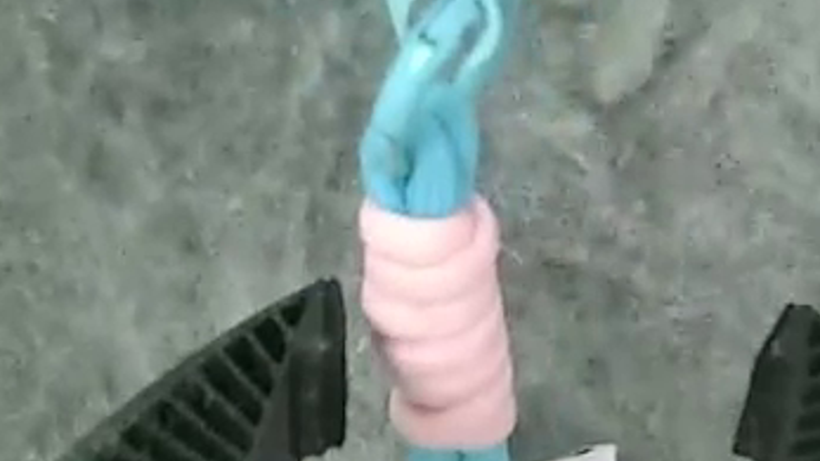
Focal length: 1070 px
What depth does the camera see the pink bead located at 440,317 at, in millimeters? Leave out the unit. 118
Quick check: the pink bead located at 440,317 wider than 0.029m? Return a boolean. false
